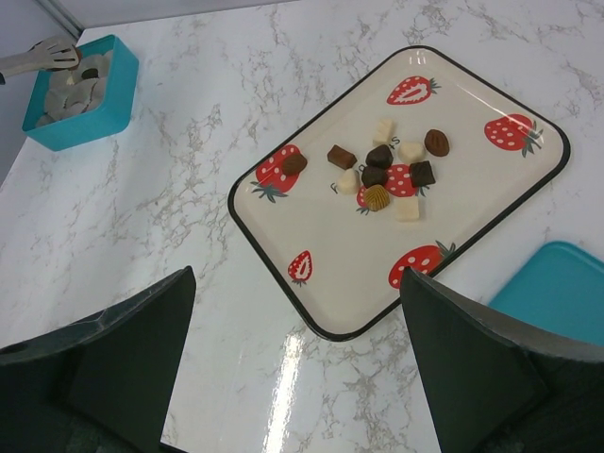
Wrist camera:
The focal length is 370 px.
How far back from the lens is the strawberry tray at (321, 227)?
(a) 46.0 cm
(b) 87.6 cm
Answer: a
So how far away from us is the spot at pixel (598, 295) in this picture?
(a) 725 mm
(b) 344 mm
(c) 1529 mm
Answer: b
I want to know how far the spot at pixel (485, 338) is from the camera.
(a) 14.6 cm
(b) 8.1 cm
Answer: b
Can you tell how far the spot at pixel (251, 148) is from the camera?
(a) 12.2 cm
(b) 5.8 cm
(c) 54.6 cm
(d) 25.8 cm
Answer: c
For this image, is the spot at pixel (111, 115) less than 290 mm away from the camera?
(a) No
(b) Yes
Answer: a
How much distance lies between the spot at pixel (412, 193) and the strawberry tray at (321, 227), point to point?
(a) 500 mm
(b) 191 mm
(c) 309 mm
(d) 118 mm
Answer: d
